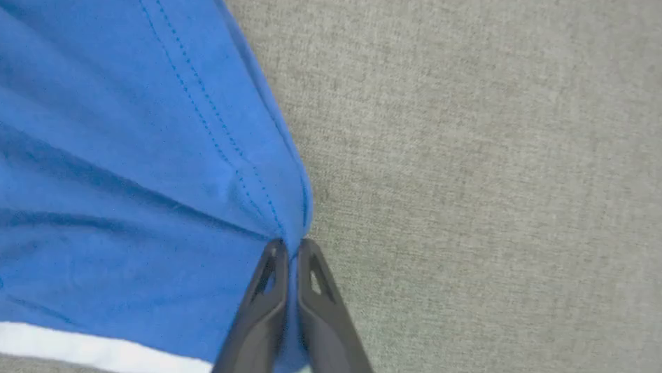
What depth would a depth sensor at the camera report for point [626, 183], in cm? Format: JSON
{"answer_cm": 16.2}
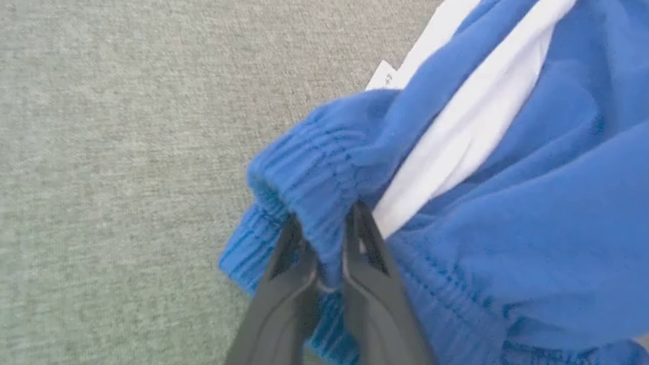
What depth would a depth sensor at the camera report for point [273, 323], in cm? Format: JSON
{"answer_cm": 7.0}
